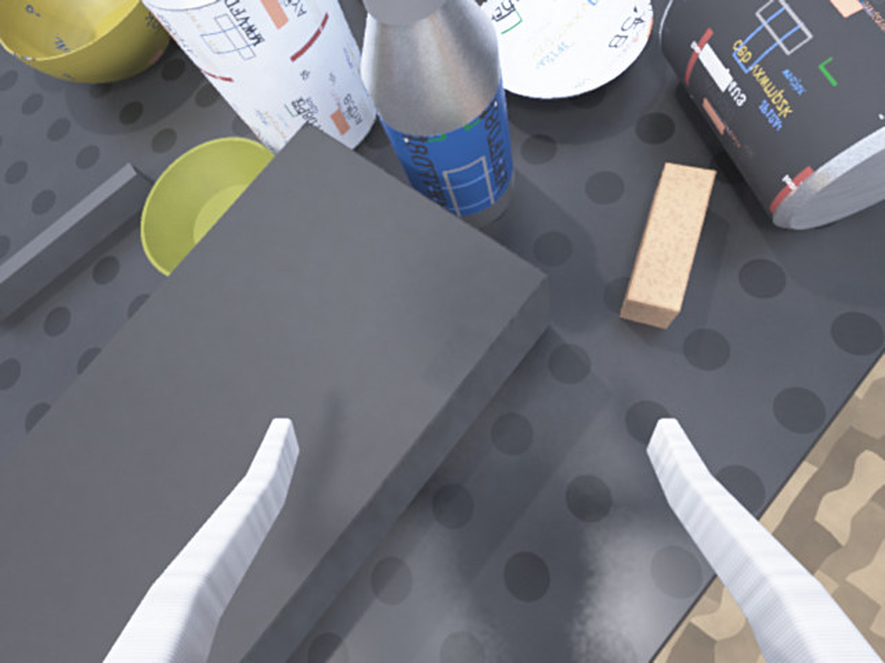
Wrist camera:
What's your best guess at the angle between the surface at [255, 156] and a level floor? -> 51 degrees
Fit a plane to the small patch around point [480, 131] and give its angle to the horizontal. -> 90 degrees
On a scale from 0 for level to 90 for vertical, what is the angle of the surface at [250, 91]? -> 90 degrees
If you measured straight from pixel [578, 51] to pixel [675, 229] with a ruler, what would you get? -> 127 mm
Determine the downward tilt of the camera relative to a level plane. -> 69 degrees
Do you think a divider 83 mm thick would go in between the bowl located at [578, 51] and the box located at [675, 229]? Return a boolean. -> False
